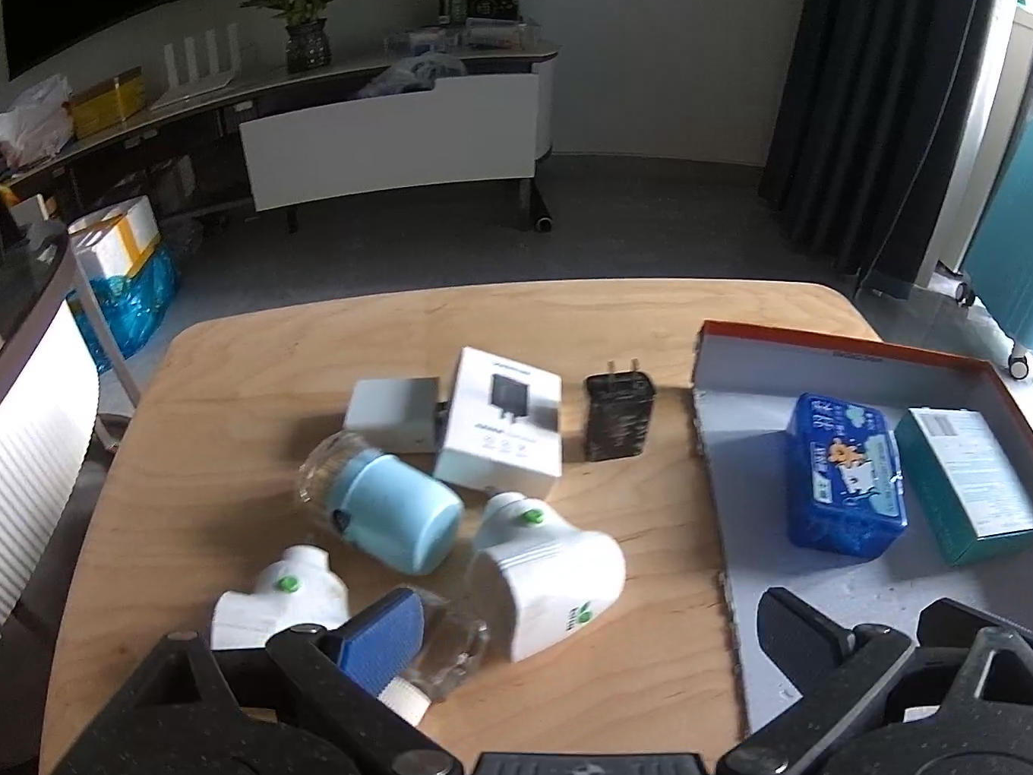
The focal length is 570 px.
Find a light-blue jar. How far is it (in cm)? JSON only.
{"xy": [386, 502], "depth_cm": 22.9}
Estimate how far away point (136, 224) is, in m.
0.842
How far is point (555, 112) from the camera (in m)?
1.342
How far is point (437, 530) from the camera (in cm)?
23.9
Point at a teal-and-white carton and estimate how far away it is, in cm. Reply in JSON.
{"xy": [971, 472], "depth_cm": 28.2}
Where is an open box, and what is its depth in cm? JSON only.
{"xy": [854, 348], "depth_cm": 33.2}
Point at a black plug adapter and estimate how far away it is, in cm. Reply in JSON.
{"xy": [620, 416], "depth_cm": 28.8}
